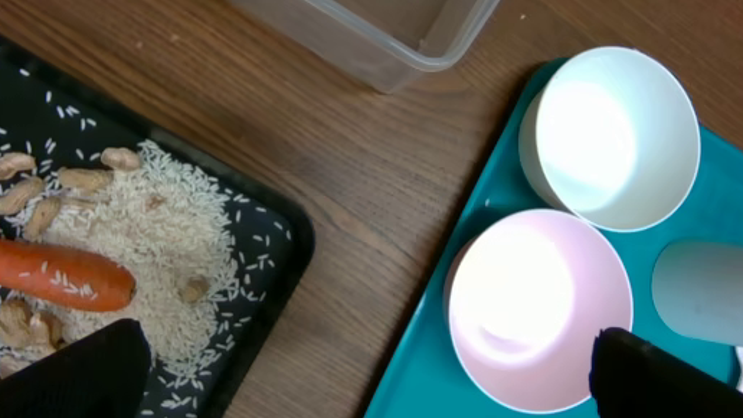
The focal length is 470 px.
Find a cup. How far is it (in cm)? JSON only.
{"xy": [608, 147], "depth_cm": 34.6}
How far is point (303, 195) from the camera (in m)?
0.306
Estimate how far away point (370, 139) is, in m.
0.318
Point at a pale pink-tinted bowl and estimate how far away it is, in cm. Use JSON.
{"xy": [537, 291], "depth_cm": 32.4}
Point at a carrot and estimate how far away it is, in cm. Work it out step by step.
Position in the image: (6, 263)
Opposite edges: (14, 288), (25, 244)
Size in the image = sqrt((25 - 14)^2 + (288 - 244)^2) = 45 px
True size ≈ 2.4 cm
Depth = focal length * true size / size in the image = 470 * 2.4 / 45 = 25.1 cm
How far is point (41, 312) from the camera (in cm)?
26.2
